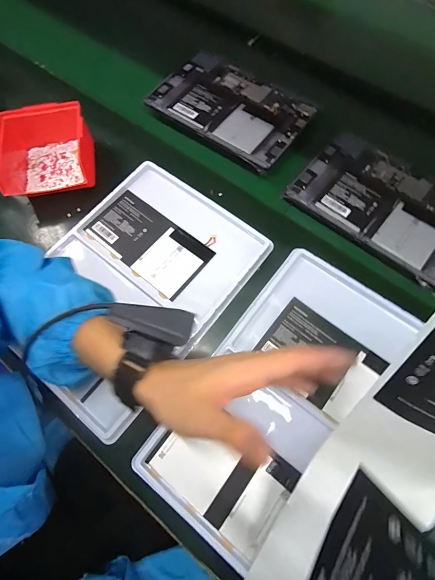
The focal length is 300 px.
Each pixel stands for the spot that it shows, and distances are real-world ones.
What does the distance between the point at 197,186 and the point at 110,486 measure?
0.422 metres

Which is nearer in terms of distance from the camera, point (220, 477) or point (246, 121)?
point (220, 477)

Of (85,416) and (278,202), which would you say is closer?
(85,416)

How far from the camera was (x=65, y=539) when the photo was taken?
343mm

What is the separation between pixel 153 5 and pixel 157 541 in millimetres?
1202

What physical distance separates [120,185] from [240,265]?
222 mm

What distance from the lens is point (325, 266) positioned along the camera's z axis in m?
0.383

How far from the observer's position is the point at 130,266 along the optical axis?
41.6cm

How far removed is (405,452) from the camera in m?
0.211

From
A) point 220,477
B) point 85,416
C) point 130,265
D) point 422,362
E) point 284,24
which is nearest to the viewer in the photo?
point 422,362

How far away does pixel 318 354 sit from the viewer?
23.1 centimetres

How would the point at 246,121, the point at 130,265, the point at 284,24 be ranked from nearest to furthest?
the point at 130,265 < the point at 246,121 < the point at 284,24

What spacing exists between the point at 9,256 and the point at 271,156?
14.64 inches

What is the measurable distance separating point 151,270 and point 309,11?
1.157m

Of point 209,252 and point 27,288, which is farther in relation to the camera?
point 209,252

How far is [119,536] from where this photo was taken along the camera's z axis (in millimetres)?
358

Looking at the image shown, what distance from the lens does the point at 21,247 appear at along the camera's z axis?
0.313 metres

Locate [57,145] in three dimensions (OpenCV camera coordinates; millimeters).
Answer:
(-263, -238, 496)

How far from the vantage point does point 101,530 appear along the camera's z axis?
35.6cm

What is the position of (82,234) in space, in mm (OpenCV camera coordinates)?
(-196, -81, 437)

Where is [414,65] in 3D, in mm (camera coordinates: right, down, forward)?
(544, -618, 832)

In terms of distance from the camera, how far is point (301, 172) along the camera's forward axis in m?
0.463

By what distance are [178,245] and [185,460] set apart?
0.265 metres
